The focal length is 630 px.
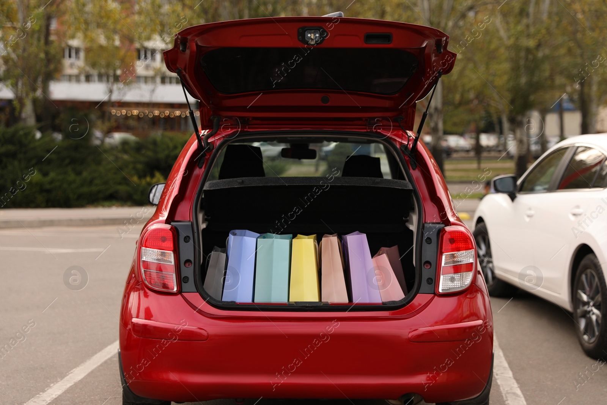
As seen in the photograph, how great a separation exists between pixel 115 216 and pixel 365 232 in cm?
1070

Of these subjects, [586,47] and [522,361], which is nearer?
[522,361]

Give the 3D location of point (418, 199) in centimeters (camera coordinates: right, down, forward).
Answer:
(59, -2, 321)

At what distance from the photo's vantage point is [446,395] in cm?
278

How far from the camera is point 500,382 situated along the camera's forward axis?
160 inches

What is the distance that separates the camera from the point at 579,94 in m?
27.2

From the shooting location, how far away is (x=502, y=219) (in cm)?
601

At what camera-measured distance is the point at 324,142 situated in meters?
4.84

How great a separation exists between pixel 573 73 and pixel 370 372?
22416mm

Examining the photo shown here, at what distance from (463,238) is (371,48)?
3.35 feet

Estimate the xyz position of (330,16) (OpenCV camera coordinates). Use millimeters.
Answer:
(129, -883, 2973)

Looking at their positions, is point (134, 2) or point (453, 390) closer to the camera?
point (453, 390)

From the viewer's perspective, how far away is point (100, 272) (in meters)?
7.77

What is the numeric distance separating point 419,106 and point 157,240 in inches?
998

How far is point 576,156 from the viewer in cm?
513

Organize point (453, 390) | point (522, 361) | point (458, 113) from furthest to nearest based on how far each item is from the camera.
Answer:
point (458, 113)
point (522, 361)
point (453, 390)

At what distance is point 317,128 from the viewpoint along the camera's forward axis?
3.69 metres

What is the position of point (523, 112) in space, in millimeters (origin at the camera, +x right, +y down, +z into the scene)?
(7295, -2991, 20734)

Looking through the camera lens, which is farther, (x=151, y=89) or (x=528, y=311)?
(x=151, y=89)

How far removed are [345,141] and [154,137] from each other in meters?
14.1

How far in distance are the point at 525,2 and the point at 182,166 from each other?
2088 cm

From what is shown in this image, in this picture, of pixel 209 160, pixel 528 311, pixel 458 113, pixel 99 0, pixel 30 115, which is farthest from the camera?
pixel 458 113

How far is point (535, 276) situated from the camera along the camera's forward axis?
17.5ft
